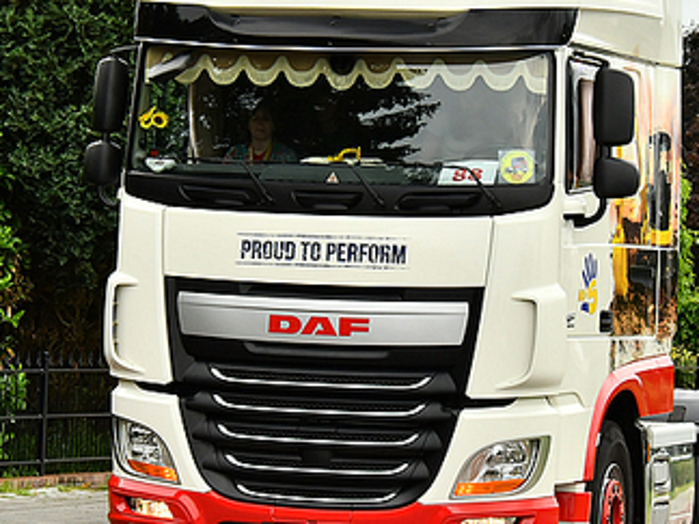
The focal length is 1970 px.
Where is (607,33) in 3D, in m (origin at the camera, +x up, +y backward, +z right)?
(1.31, -11.32, 1.48)

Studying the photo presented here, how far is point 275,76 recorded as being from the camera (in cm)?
1068

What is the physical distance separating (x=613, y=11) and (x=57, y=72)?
35.6 ft

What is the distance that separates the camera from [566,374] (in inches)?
413

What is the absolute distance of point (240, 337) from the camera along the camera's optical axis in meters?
10.5

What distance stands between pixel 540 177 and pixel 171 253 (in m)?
2.01

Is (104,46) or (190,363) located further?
(104,46)

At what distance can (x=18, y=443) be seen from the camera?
18.2 m

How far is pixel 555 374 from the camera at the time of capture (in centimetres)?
1041

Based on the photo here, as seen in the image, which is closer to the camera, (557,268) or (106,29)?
(557,268)

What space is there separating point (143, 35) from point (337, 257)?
177 cm

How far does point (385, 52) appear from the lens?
10612mm

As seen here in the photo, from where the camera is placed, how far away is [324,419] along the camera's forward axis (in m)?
10.4

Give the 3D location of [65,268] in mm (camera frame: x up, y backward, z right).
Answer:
(-74, -22264, -3213)

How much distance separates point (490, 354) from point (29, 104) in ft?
38.4

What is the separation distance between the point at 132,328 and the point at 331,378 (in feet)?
3.82

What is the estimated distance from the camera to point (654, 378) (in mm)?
12229

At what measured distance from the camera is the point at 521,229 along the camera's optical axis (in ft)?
33.8

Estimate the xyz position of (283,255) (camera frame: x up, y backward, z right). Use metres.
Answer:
(0.03, -10.37, -0.35)

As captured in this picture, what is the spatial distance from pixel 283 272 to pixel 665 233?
3.32 m
